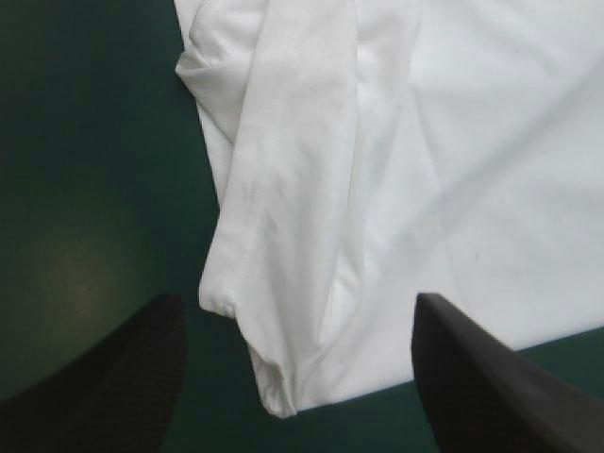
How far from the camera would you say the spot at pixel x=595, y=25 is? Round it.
29 cm
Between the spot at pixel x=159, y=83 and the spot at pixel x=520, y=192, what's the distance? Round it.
22 cm
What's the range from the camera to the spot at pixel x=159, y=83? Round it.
27 cm
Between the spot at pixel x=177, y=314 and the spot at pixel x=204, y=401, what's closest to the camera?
the spot at pixel x=177, y=314
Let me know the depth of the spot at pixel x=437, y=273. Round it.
28 cm
